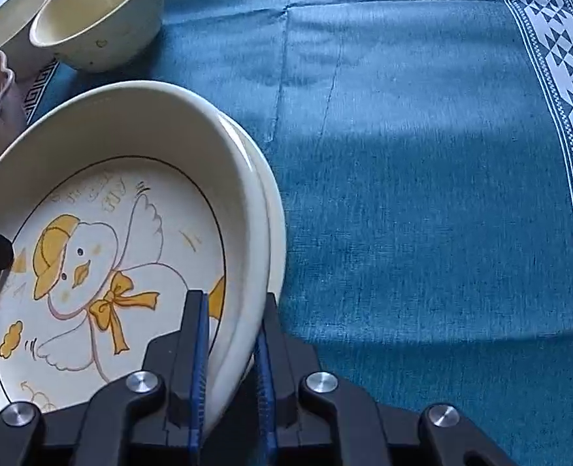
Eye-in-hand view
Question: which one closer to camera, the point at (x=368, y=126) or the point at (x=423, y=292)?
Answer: point at (x=423, y=292)

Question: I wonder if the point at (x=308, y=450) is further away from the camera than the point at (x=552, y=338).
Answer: No

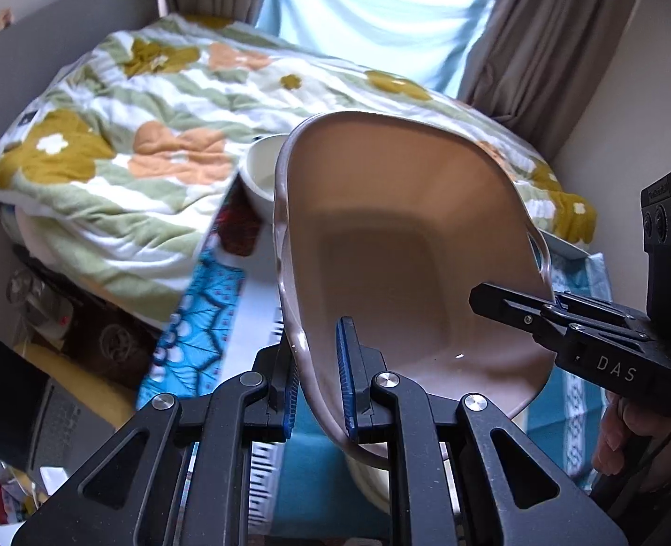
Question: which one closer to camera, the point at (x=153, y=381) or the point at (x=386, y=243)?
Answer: point at (x=386, y=243)

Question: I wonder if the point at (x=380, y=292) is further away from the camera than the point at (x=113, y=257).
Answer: No

